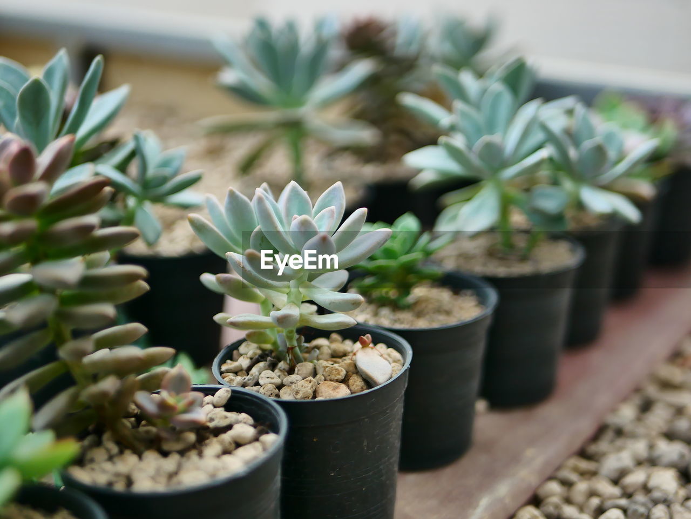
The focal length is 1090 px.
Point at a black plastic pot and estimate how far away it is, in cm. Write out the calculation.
Location: (444, 381)
Edges: (422, 469), (472, 276)
Size in pixels = sqrt((472 - 422)^2 + (469 - 276)^2) = 199 px
Physical size ≈ 8.5 cm
Depth = focal length * physical size / size in pixels = 1090 * 8.5 / 199 = 46.6 cm
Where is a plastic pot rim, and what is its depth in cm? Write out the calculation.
Location: (214, 481)
Edges: (67, 487), (286, 420)
Size in pixels = sqrt((286 - 67)^2 + (487 - 420)^2) = 229 px
Physical size ≈ 7.3 cm
Depth = focal length * physical size / size in pixels = 1090 * 7.3 / 229 = 34.7 cm
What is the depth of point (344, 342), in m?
0.431
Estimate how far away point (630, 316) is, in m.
0.671
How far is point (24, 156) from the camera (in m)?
0.335
